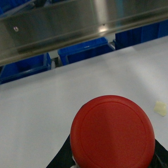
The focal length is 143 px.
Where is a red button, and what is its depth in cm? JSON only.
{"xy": [113, 135], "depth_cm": 6.5}
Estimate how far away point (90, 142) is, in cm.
6.3
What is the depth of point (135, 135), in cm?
6.4
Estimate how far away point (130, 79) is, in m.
0.359
